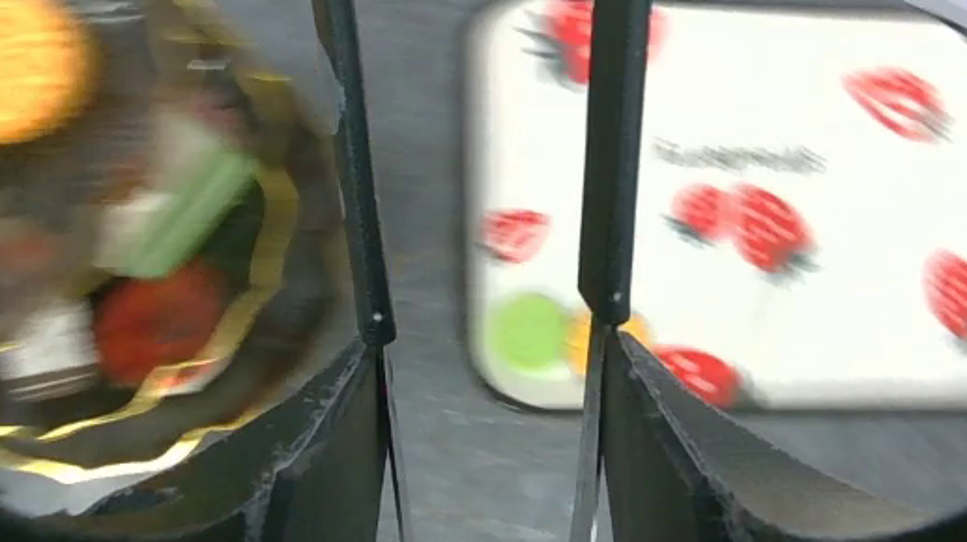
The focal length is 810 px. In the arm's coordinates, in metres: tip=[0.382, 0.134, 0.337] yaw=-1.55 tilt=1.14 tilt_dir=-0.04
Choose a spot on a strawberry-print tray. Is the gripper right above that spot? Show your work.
Strawberry-print tray: pixel (831, 264)
Where the gripper would land: (435, 424)
Error right in the picture ≈ 0.246 m
Error up in the picture ≈ 0.099 m
Picture right, in the arm's axes = (cos(yaw), sin(yaw)) = (cos(-1.55), sin(-1.55)) = (0.021, -1.000)
Picture up, in the arm's axes = (-sin(yaw), cos(yaw)) = (1.000, 0.021)
Move = error right × picture right + error up × picture up = 0.246 × (0.021, -1.000) + 0.099 × (1.000, 0.021) = (0.104, -0.244) m
Target = tip + move = (0.382, 0.134) + (0.104, -0.244) = (0.486, -0.110) m
Length of the move = √(0.104² + (-0.244)²) = 0.265 m
Lined up (within 0.02 m)? 0.265 ≥ 0.02, so no
